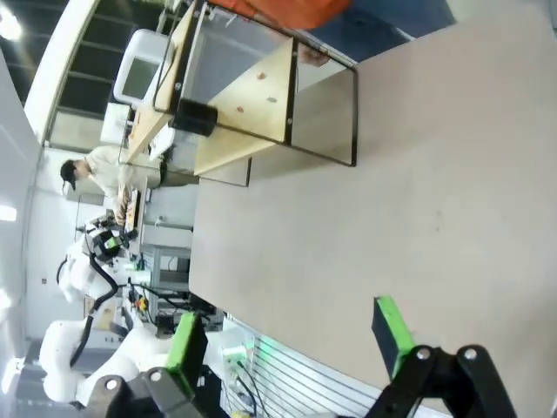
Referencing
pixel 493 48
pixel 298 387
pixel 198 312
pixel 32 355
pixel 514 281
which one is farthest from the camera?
pixel 32 355

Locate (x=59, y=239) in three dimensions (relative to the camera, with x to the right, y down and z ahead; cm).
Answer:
(-431.8, 48.8, 508.4)

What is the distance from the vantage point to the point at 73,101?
16.855 ft

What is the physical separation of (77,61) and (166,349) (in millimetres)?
6611

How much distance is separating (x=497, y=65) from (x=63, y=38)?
7.178 m

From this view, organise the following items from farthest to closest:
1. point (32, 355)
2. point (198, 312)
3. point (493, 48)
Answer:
point (32, 355), point (198, 312), point (493, 48)

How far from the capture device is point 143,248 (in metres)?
2.613

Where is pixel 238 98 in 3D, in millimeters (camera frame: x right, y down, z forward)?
(-86, -246, 631)

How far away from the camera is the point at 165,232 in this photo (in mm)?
3546

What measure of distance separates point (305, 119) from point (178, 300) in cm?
248.3

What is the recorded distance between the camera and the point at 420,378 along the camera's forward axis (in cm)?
9.0

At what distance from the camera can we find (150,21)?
5481 millimetres

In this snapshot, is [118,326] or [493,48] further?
[118,326]

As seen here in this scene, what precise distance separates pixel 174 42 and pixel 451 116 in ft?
1.424

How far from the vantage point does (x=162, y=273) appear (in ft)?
9.728

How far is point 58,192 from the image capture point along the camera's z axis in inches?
200.76

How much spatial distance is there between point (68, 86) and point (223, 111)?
21.178ft

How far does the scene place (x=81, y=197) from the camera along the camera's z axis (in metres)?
5.327

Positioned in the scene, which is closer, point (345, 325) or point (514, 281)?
point (514, 281)

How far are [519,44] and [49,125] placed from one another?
6980 millimetres

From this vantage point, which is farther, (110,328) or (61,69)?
(61,69)

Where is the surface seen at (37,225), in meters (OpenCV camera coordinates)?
(-4.712, 0.196, 4.826)

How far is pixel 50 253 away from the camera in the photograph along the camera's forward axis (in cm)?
496.4
